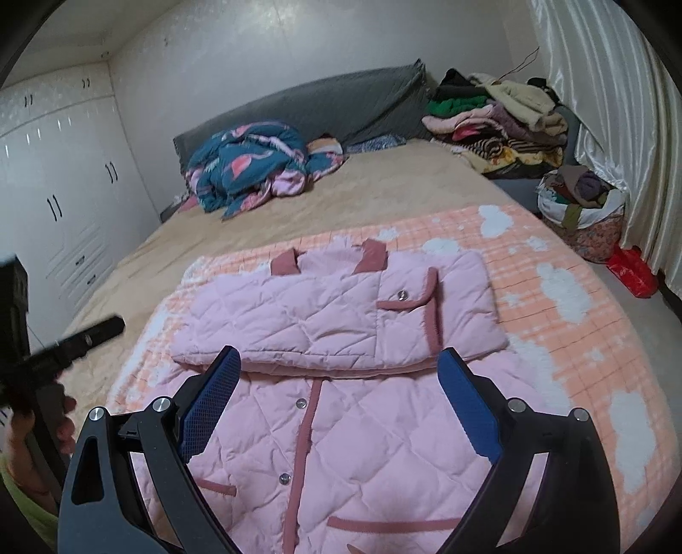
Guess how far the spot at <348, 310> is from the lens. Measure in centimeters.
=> 33.6
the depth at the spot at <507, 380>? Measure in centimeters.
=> 23.1
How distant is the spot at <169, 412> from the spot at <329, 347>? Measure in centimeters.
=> 25.2
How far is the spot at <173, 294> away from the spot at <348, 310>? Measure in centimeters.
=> 56.8
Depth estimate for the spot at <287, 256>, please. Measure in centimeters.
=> 54.1
